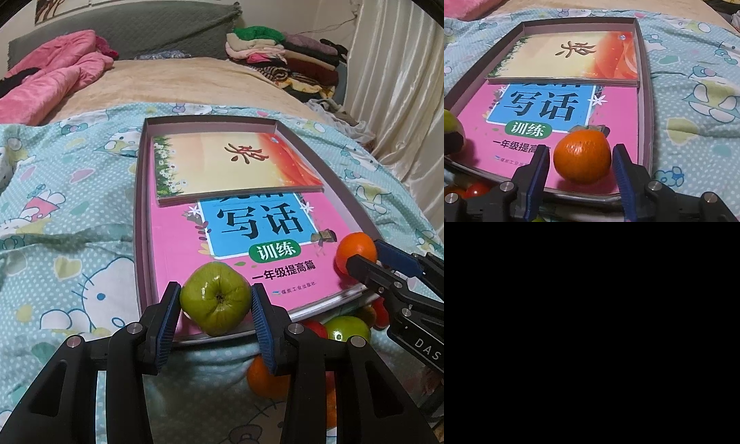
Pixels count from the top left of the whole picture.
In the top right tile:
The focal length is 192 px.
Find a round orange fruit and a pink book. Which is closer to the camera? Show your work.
Round orange fruit: at (582, 155), depth ≈ 10.0 cm
Pink book: at (553, 113), depth ≈ 19.5 cm
Comparison: 10.0 < 19.5
Closer: round orange fruit
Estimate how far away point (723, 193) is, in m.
0.110
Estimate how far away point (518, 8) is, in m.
0.549
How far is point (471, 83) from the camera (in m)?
0.232
